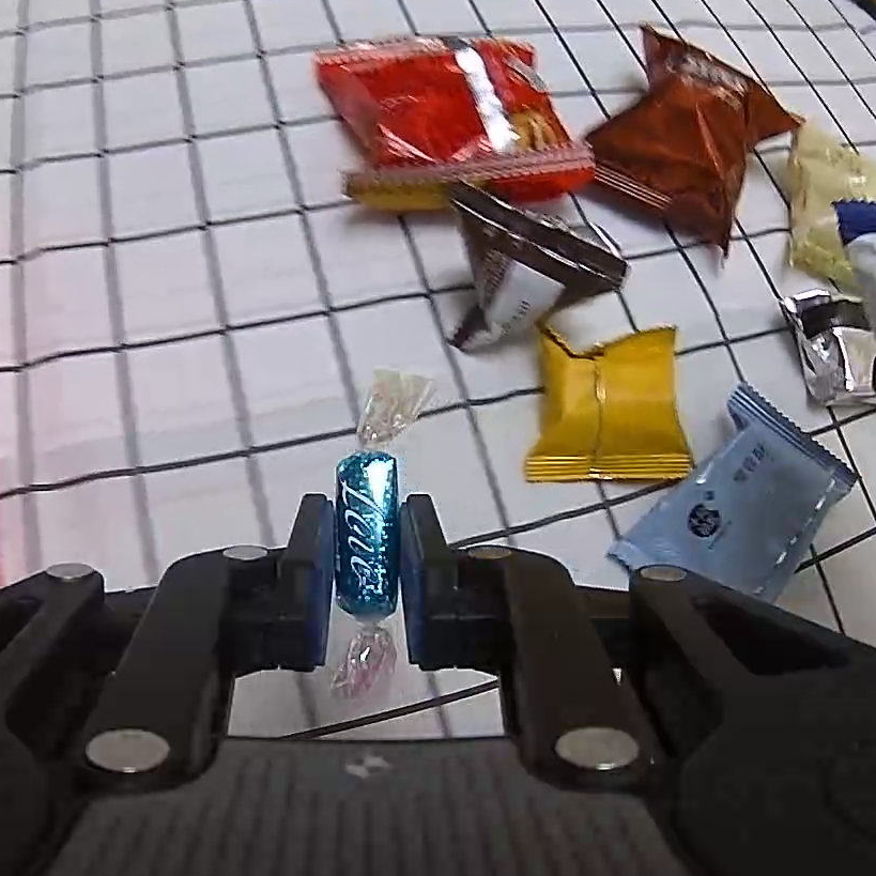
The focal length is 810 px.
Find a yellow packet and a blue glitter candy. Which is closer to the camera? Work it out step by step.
Yellow packet: pixel (606, 424), depth ≈ 25.8 cm
Blue glitter candy: pixel (369, 539), depth ≈ 13.2 cm
Depths: 13.2 < 25.8
Closer to the camera: blue glitter candy
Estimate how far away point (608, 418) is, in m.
0.258
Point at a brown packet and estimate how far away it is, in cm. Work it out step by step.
Location: (535, 264)
Opposite edges: (470, 268), (626, 265)
Span in pixels = √((626 - 470)² + (268 - 265)²) = 156 px
Actual span ≈ 5.3 cm
Depth = focal length × actual span / span in pixels = 810 × 5.3 / 156 = 27.5 cm
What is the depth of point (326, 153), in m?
0.328
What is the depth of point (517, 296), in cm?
26.6
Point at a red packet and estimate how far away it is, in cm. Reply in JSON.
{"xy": [440, 114], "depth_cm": 30.0}
